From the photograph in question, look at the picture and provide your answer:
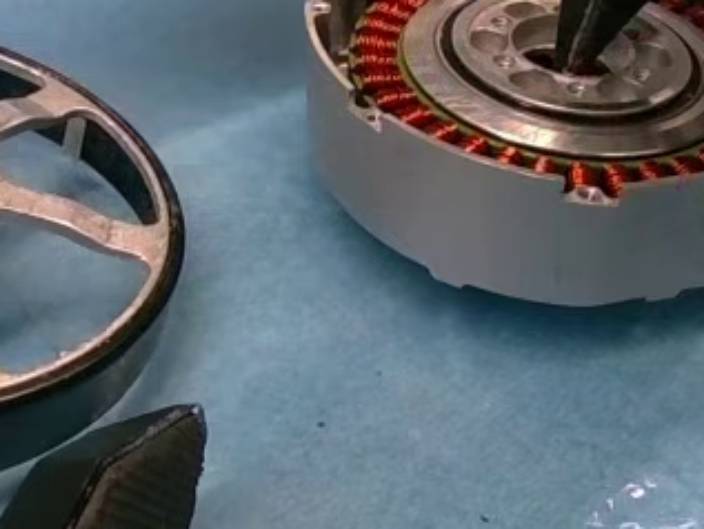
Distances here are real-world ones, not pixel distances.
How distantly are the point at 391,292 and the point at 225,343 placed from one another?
29 mm

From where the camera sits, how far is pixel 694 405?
5.20 inches

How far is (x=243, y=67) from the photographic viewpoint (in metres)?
0.192

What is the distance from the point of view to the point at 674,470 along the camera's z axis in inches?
4.86

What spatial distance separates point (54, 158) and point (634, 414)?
0.111 meters

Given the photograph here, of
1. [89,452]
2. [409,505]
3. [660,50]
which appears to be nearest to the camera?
[89,452]

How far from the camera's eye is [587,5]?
5.68 inches

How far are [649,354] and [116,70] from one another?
12.4 cm

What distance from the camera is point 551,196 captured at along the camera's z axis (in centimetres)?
12.4

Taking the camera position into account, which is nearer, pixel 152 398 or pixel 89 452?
pixel 89 452

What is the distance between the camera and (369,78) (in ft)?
0.497

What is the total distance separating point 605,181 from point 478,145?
0.068 ft

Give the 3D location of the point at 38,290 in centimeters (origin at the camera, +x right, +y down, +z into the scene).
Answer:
(-5.0, 0.4, 14.3)

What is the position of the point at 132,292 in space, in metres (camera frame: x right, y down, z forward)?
(-0.035, 0.005, 0.142)

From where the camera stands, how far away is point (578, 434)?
0.127 metres

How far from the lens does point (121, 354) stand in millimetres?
118

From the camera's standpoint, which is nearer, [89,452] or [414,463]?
[89,452]

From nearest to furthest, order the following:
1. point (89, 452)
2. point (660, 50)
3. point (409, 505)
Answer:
point (89, 452) < point (409, 505) < point (660, 50)

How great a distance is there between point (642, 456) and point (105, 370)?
0.077m

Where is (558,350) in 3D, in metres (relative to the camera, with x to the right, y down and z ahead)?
(0.034, 0.014, 0.140)

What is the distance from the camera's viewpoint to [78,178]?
6.36 inches

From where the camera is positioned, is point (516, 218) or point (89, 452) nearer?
point (89, 452)

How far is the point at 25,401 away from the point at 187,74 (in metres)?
0.100
